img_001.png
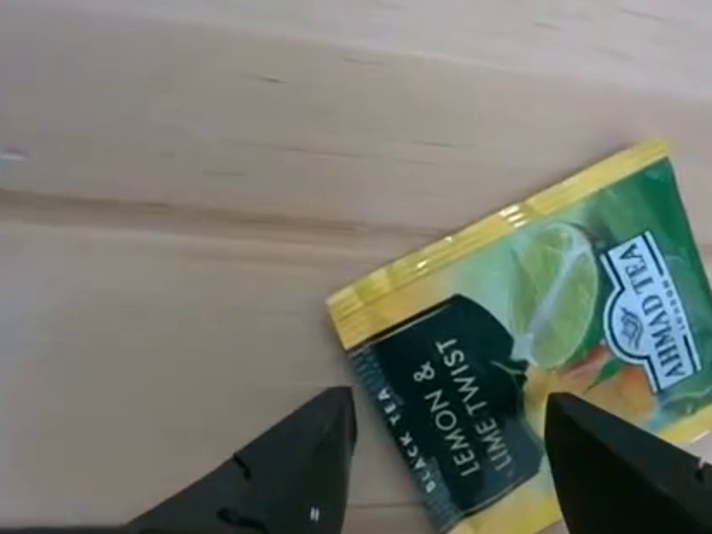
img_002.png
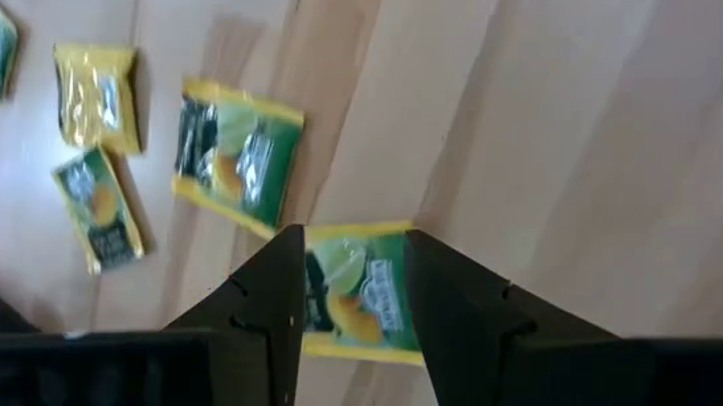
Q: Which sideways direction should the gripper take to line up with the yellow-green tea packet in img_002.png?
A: left
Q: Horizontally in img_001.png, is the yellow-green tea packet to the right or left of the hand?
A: right
